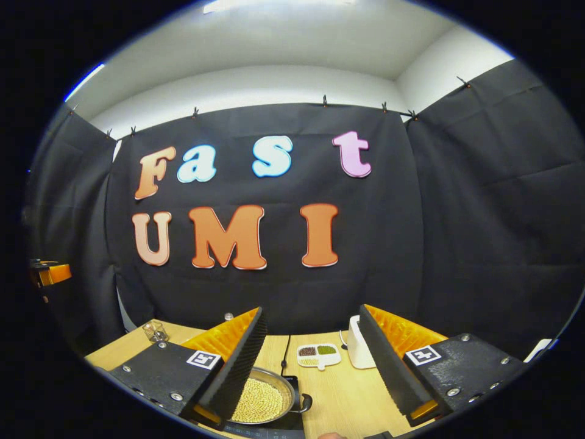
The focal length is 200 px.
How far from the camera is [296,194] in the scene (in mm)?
854

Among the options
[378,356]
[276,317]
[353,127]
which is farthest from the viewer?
[353,127]

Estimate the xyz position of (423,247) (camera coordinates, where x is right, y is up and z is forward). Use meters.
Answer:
(0.676, -0.160, 0.836)

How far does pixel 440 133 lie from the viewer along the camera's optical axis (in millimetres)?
689

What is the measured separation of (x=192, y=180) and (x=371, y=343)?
3.261 feet

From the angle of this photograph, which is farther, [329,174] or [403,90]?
[403,90]

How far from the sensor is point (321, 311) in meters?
0.825

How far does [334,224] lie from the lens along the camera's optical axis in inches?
33.68

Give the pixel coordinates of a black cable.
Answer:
[284, 360]

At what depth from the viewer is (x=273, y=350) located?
0.620 metres

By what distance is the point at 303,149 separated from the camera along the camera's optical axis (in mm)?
892

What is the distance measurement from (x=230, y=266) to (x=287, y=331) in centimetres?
46.0

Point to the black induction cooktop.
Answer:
(293,383)

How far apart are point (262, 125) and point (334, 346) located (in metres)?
1.209

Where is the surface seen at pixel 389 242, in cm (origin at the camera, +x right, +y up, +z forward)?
(46.5, -12.7, 85.0)

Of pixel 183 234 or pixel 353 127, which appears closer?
pixel 183 234

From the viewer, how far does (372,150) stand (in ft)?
2.958

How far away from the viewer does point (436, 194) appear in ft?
2.494

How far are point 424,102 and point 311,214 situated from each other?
5.360 feet
